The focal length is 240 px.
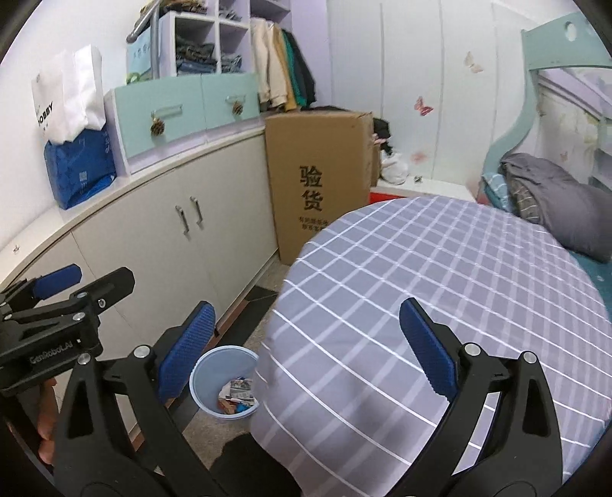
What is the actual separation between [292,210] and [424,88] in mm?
1159

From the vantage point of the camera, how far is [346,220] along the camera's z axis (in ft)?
1.273

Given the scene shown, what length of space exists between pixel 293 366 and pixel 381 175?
1.395 metres

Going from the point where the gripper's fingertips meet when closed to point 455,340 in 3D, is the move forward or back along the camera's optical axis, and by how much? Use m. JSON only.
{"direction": "back", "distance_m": 0.058}

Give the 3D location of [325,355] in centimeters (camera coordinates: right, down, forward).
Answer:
(1.6, 10.6, 18.8)

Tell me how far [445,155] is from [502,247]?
4.356 feet

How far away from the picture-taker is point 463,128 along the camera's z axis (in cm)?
117.9

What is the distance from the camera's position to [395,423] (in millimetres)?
127

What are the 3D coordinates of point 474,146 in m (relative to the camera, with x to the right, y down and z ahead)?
(1.124, -0.594, 1.205)

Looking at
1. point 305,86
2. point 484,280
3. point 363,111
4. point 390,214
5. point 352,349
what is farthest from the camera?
point 363,111

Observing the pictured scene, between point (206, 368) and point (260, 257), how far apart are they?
26.91 inches

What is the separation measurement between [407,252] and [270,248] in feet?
3.499

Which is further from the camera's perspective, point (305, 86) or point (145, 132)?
point (305, 86)

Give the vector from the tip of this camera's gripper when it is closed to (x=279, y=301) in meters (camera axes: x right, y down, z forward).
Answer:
(-0.031, 0.035, 0.117)

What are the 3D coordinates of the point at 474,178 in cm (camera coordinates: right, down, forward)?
(117.1, -39.9, 131.0)

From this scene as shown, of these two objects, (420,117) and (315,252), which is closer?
(315,252)

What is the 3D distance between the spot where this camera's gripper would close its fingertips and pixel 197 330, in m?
0.063

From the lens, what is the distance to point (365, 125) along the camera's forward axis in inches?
34.65

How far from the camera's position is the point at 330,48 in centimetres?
121.2

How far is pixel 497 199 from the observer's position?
1.072 metres

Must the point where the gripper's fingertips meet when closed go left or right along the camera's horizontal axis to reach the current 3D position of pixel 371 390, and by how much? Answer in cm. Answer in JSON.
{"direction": "right", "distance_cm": 5.1}

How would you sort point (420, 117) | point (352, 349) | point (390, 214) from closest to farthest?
1. point (352, 349)
2. point (390, 214)
3. point (420, 117)

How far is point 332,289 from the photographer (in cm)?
25.9

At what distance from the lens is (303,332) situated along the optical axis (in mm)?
211

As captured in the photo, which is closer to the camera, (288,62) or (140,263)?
(140,263)

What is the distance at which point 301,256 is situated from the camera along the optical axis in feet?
1.027

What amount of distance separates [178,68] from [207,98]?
0.189 m
